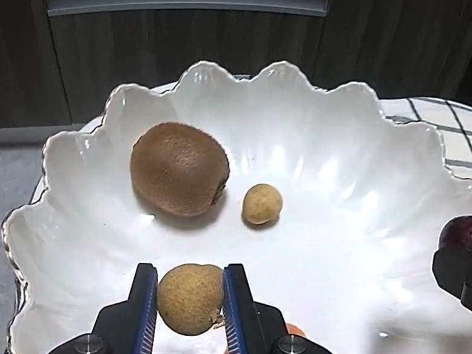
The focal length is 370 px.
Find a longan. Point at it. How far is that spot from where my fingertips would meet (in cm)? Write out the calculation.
Where the fingertips would meet: pixel (188, 277), depth ≈ 13.1 cm
Longan: pixel (191, 300), depth ≈ 10.7 cm
Ahead = object depth - fingertip depth = 10.7 - 13.1 = -2.4 cm
Right of the fingertips ≈ 0.1 cm
Down from the fingertips ≈ 0.1 cm
Straight-line distance = sqrt(ahead^2 + right^2 + down^2) = sqrt((-2.4)^2 + 0.1^2 + 0.1^2) = 2.4 cm
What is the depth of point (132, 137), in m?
0.248
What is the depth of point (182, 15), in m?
0.713
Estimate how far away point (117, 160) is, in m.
0.239
